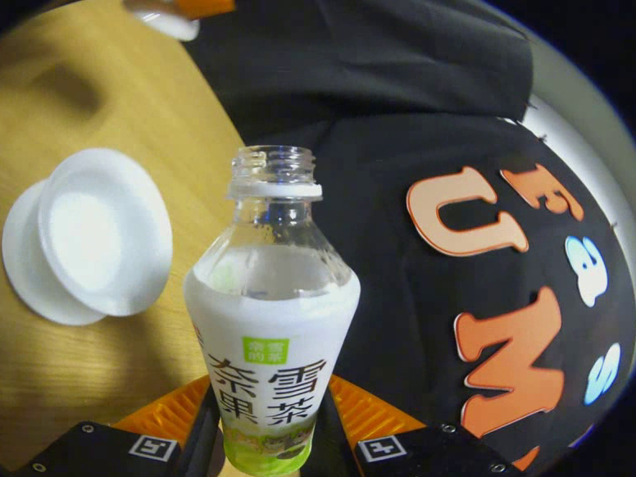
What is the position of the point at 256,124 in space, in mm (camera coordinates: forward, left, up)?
(666, 157, 371)

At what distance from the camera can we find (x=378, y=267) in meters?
0.524

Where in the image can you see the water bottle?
(269,320)

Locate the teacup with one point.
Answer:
(104, 231)

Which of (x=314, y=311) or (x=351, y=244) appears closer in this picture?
(x=314, y=311)

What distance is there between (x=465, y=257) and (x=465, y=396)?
0.307m

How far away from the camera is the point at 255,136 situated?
0.684 meters

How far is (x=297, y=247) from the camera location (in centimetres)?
7.6

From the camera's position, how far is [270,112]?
0.662 metres

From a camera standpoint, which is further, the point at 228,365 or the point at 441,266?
the point at 441,266

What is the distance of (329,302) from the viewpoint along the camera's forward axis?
7.0 centimetres

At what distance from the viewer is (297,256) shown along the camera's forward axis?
7.4 cm

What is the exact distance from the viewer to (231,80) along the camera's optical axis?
2.104 ft

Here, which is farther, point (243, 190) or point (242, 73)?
point (242, 73)

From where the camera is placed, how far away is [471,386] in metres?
0.333

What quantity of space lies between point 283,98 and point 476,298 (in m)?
0.736

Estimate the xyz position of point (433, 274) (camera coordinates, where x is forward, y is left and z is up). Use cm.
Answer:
(48.8, -23.4, -7.6)

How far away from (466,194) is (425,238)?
8.24 inches

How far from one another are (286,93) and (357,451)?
828mm
